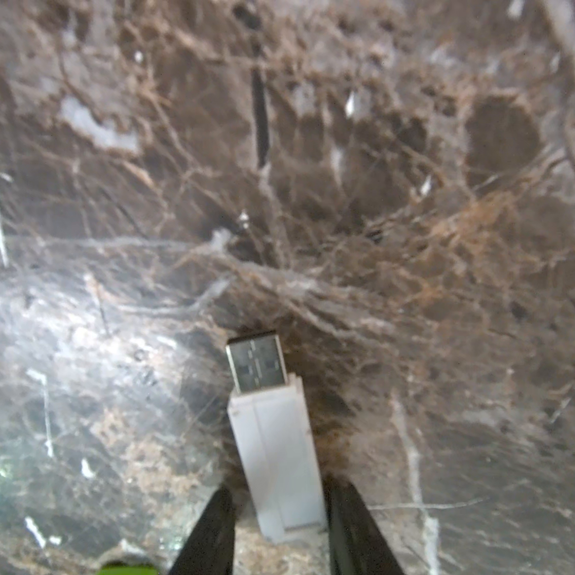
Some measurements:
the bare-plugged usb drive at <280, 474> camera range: 7.9 cm
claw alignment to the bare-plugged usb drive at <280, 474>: 0.1 cm to the left, 2.1 cm up
